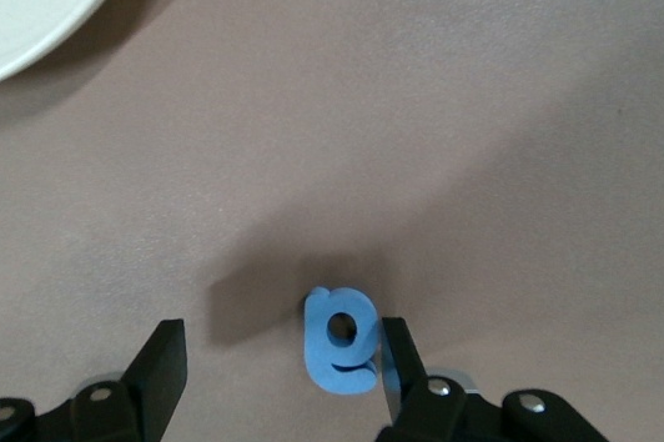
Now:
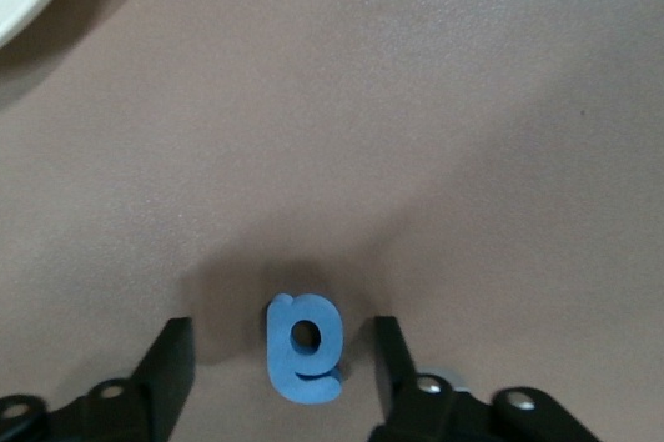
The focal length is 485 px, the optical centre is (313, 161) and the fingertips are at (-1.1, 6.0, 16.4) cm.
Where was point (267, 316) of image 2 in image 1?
[305, 309]
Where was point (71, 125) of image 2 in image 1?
[117, 122]
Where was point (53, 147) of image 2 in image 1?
[99, 143]
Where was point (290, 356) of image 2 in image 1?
[326, 348]
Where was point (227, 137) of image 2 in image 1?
[267, 134]
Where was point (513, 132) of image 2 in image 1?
[549, 131]
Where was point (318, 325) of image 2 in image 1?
[355, 317]
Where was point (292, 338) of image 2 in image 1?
[329, 330]
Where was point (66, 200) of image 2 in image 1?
[112, 194]
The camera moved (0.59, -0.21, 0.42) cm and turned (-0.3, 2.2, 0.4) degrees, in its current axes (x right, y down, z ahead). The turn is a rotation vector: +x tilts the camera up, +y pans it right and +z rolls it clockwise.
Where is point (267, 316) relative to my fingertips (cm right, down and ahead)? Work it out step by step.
In image 1: (305, 309)
Lens distortion: small
Corrected for the turn = (305, 309) rotated by (0.3, -2.2, -0.4) degrees = (287, 307)
Parallax in x = 287 - 267 = 20 px
Pixels from centre = 287 - 313 = -26 px
Depth = (focal length * move right - pixels from centre * move ahead) / parallax = (485 * 0.59 - (-26) * 0.42) / 20 = (286.15 - (-10.92)) / 20 = 297.07 / 20 = 14.9 cm
Right of the camera = (x - centre x) * depth / focal length = (267 - 313) * 14.9 / 485 = -1.4 cm
Down from the camera = (y - centre y) * depth / focal length = (316 - 161) * 14.9 / 485 = 4.8 cm
From the fingertips = (right, down, depth) - fingertips = (-1.4, 4.8, 14.9) - (-1.1, 6.0, 16.4) = (-0.3, -1.2, -1.5) cm
Is that point where the fingertips would close? maybe
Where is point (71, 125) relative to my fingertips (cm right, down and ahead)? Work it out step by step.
In image 1: (117, 122)
Lens distortion: small
Corrected for the turn = (117, 122) rotated by (0.3, -2.2, -0.4) degrees = (95, 120)
Parallax in x = 95 - 71 = 24 px
Pixels from centre = 95 - 313 = -218 px
Depth = (focal length * move right - pixels from centre * move ahead) / parallax = (485 * 0.59 - (-218) * 0.42) / 24 = (286.15 - (-91.56)) / 24 = 377.71 / 24 = 15.7 cm
Right of the camera = (x - centre x) * depth / focal length = (71 - 313) * 15.7 / 485 = -7.8 cm
Down from the camera = (y - centre y) * depth / focal length = (125 - 161) * 15.7 / 485 = -1.2 cm
From the fingertips = (right, down, depth) - fingertips = (-7.8, -1.2, 15.7) - (-1.1, 6.0, 16.4) = (-6.7, -7.2, -0.7) cm
Is that point where the fingertips would close? no
